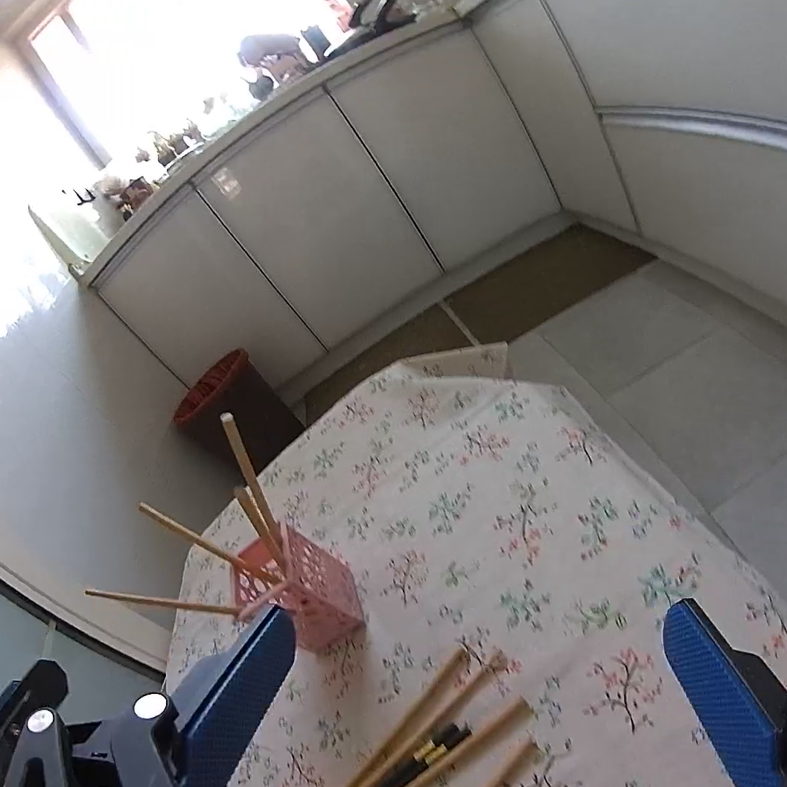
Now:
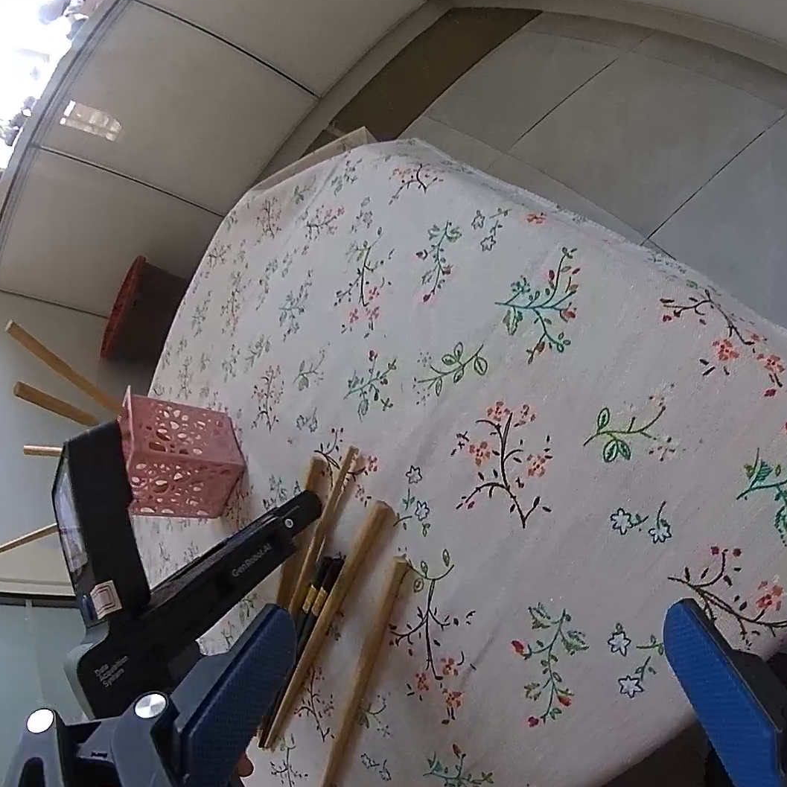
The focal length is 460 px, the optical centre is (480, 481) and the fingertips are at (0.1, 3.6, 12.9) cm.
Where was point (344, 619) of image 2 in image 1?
[455, 772]
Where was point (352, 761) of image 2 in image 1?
out of view
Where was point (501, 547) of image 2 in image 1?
[613, 743]
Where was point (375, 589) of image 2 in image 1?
[497, 756]
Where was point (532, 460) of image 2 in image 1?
[647, 692]
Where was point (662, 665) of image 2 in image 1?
out of view
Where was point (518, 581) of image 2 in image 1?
[621, 766]
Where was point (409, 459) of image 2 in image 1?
[550, 672]
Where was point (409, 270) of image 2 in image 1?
[570, 528]
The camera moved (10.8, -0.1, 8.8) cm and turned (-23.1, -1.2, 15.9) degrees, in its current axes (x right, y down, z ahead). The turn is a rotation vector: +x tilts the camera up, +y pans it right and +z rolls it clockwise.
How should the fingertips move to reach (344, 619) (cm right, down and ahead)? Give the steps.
In image 1: (455, 772)
Lens distortion: too large to triangulate
Depth ≈ 24.8 cm
Right of the camera ≈ -7.8 cm
Down from the camera ≈ 7.9 cm
From the fingertips = (right, down, depth) − fingertips = (-7.8, 7.9, 24.8) − (0.1, 3.6, 12.9) = (-7.9, 4.3, 11.9) cm
Between the fingers? no
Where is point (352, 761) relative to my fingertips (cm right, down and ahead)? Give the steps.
In image 1: out of view, so can't triangulate
Depth ≈ 23.6 cm
Right of the camera ≈ -7.8 cm
Down from the camera ≈ 17.2 cm
From the fingertips = (right, down, depth) − fingertips = (-7.8, 17.2, 23.6) − (0.1, 3.6, 12.9) = (-7.9, 13.6, 10.7) cm
Between the fingers? no
